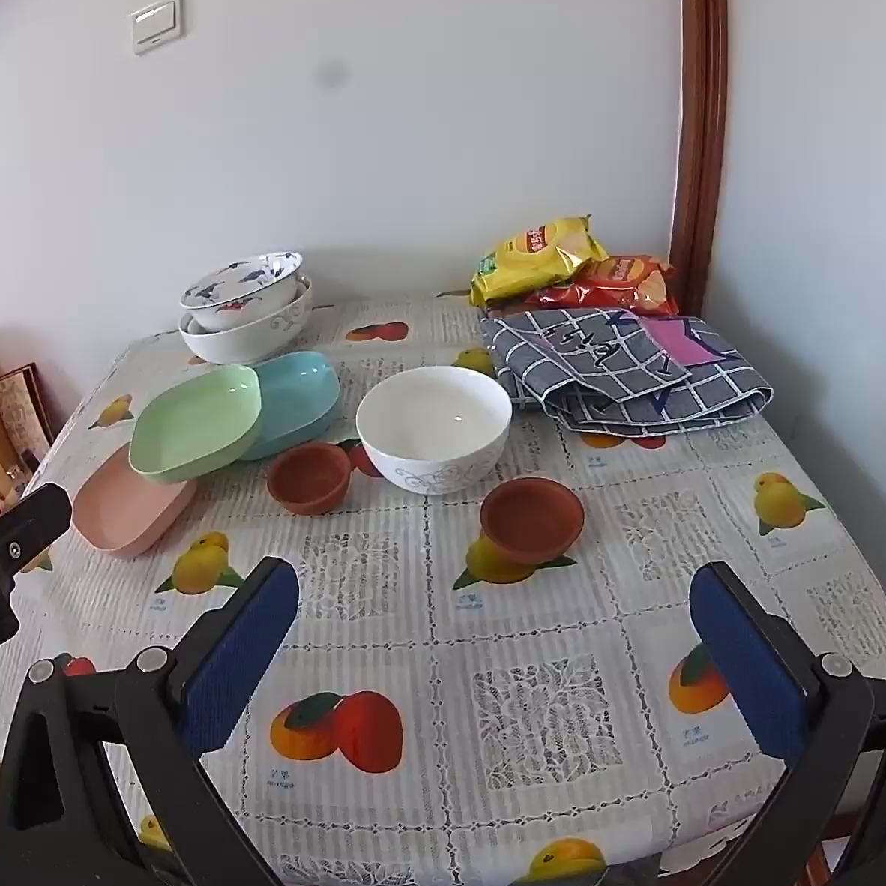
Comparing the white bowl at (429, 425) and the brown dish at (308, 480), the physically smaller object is the brown dish.
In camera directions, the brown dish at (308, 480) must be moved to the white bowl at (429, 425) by 100 mm right, 46 mm up and 38 mm forward.
